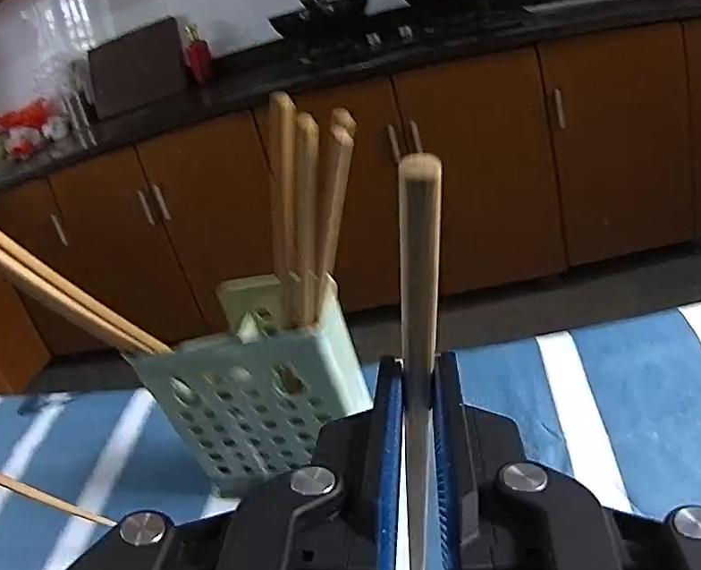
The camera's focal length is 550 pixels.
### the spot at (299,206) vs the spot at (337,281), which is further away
the spot at (337,281)

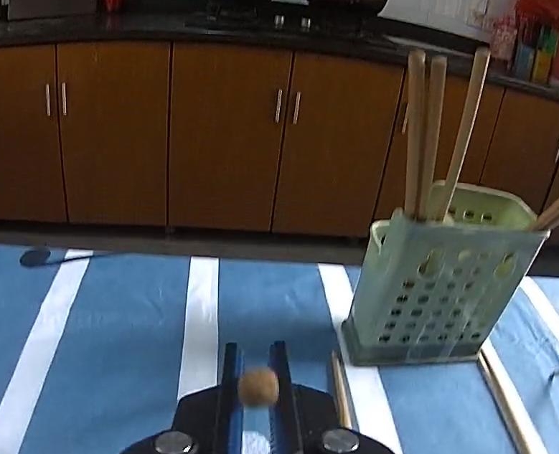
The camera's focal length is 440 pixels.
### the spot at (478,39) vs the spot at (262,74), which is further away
the spot at (478,39)

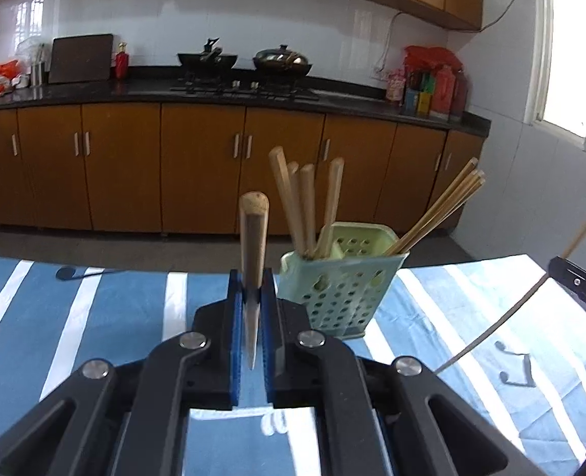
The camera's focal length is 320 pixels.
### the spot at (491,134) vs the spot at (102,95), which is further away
the spot at (491,134)

